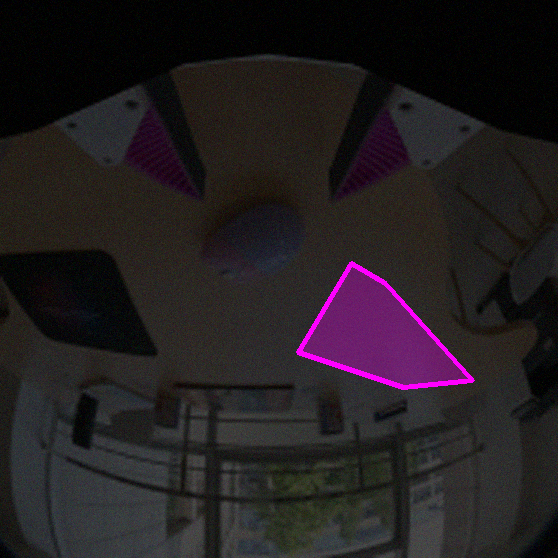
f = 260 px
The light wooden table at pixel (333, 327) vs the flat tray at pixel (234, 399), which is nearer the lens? The light wooden table
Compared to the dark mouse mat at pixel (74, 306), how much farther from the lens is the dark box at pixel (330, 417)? Roughly 0.304 m
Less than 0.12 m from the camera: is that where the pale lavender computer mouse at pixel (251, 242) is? No
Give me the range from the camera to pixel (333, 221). Roughly 0.240 m
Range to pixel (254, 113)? Roughly 0.165 m
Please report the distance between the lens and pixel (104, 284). Roughly 0.285 m
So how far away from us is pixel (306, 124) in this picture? Roughly 0.173 m
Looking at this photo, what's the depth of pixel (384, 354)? Roughly 0.446 m
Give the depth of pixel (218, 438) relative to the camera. Roughly 1.686 m
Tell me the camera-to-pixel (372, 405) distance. Roughly 0.715 m
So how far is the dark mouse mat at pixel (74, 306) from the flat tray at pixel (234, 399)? Roughly 0.425 m
